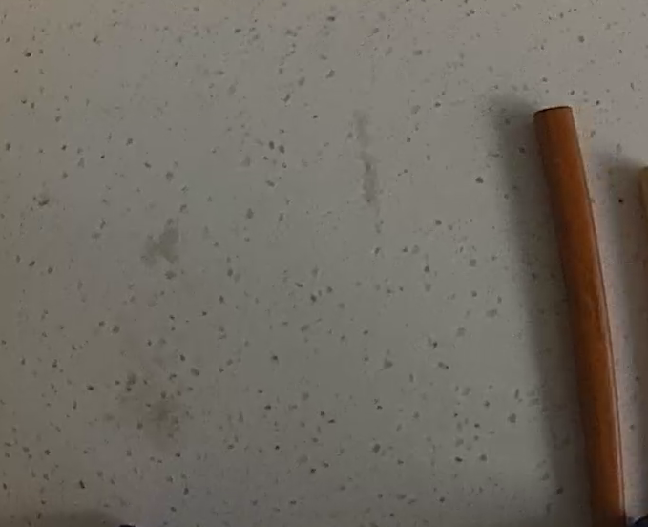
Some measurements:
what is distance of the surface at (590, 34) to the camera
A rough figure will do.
The surface at (590, 34) sits 11 centimeters from the camera.
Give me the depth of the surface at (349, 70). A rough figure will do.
The surface at (349, 70) appears at a camera distance of 12 centimeters.
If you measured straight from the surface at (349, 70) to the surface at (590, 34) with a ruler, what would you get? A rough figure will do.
The distance from the surface at (349, 70) to the surface at (590, 34) is 5 centimeters.
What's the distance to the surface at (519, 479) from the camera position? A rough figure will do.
From the lens, the surface at (519, 479) is about 10 centimeters away.
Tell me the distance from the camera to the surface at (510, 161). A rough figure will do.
The distance from the camera to the surface at (510, 161) is 11 centimeters.
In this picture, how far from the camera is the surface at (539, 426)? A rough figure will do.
The estimated depth of the surface at (539, 426) from the camera is 10 centimeters.
